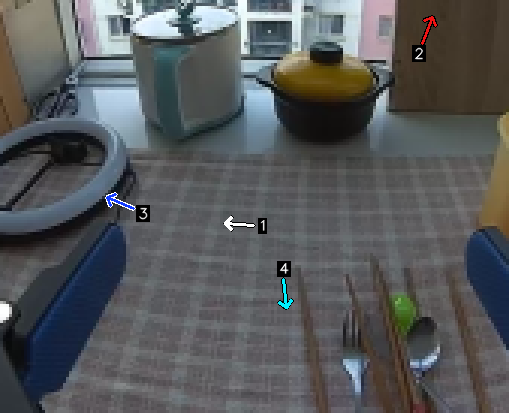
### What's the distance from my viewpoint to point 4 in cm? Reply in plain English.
It's 38.2 cm away.

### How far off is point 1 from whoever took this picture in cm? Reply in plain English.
46.3 cm, roughly.

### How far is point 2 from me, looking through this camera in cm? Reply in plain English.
Looks like 53.0 cm.

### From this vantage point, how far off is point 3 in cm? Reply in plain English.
Maybe 47.7 cm.

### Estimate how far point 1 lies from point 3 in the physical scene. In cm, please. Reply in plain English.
It's about 14.8 cm.

